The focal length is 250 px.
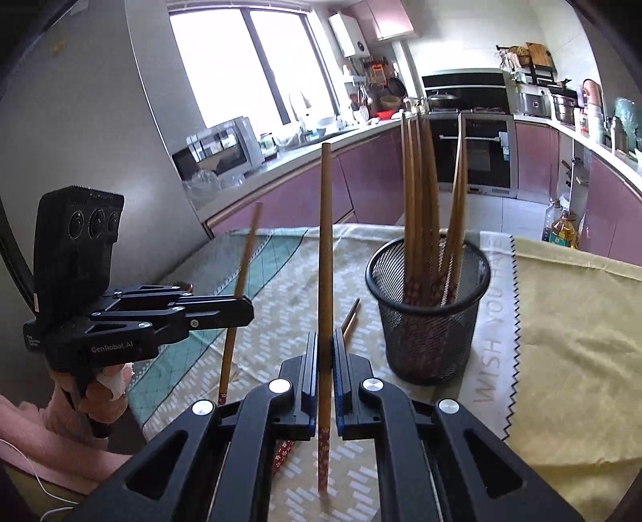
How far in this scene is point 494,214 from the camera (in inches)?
62.29

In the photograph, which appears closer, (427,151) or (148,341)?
(148,341)

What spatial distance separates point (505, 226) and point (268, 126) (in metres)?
1.89

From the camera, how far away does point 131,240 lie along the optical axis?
0.45 meters

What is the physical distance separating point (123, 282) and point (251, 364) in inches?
17.36

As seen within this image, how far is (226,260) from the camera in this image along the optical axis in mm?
489

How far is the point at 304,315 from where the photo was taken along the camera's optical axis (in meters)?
0.30

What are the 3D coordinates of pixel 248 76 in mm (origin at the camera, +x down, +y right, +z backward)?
(-1412, -515, -1241)

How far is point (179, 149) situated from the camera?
70.2 cm

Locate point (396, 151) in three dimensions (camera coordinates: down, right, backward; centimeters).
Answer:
(-92.0, 53.9, -156.4)

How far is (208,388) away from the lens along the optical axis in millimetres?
243

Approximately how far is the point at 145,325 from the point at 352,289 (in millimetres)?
245

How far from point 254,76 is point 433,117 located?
5.046 feet

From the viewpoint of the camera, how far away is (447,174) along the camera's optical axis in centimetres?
199.5

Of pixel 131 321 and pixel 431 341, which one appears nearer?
pixel 131 321

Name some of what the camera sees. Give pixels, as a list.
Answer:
- black mesh cup (429, 321)

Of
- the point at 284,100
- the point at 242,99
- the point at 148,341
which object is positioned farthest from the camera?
the point at 284,100

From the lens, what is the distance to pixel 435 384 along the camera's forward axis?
178mm
